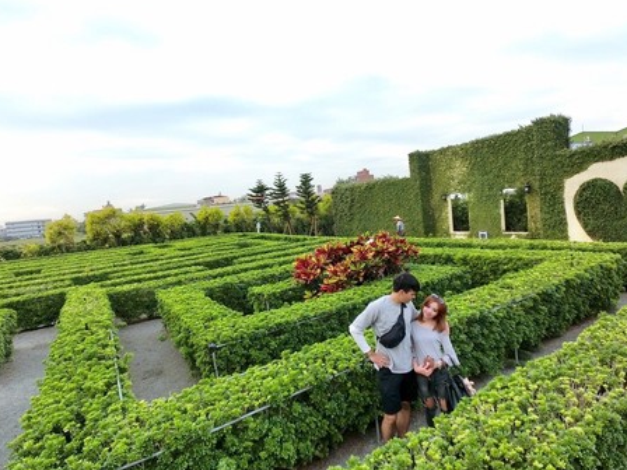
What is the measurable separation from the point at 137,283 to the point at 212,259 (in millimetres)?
3317

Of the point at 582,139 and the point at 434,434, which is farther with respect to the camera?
the point at 582,139

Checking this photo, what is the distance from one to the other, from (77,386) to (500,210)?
1757 centimetres

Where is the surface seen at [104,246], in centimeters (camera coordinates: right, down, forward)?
(-1678, 103, 3307)

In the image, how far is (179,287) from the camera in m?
8.93

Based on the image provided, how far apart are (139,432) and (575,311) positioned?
684 cm

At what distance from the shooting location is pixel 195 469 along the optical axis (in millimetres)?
3211

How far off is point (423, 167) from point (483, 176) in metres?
3.61

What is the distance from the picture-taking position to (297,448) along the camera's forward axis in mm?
3724

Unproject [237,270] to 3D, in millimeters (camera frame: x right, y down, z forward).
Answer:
(-2092, 1005, 11196)

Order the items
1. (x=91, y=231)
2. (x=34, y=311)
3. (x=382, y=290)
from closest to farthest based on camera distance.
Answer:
(x=382, y=290) < (x=34, y=311) < (x=91, y=231)

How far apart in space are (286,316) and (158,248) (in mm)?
20872

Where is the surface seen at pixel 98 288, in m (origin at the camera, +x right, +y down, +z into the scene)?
(-5.60, 1.43, 10.70)

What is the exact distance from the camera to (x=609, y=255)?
7843mm

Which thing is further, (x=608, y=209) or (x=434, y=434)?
(x=608, y=209)

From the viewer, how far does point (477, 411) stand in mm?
2942

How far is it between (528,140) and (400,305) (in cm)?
1549

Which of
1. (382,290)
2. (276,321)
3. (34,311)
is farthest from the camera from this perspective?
(34,311)

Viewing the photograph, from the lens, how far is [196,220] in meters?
36.2

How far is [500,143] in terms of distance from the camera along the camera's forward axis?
17.4 meters

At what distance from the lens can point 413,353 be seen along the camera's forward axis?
378 cm

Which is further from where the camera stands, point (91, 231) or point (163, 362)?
point (91, 231)

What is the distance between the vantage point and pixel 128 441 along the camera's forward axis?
3.18 metres
